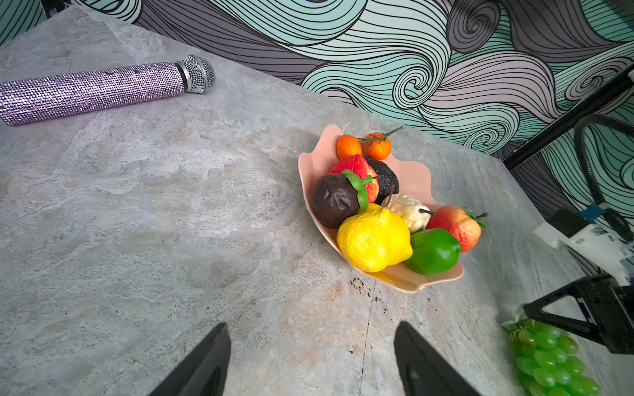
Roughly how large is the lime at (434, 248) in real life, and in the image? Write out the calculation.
Actual size ≈ 5.1 cm
Edges: (429, 274), (439, 228)
Size in the image = √((439 − 429)² + (274 − 228)²) = 47 px
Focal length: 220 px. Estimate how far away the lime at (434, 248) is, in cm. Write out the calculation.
Depth = focal length × actual size ÷ size in the image = 220 × 5.1 ÷ 47 = 23.9 cm
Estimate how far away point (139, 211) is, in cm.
23.7
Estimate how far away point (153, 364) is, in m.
0.18
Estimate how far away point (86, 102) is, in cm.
26.2
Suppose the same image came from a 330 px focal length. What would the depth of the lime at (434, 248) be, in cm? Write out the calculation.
Depth = focal length × actual size ÷ size in the image = 330 × 5.1 ÷ 47 = 35.8 cm
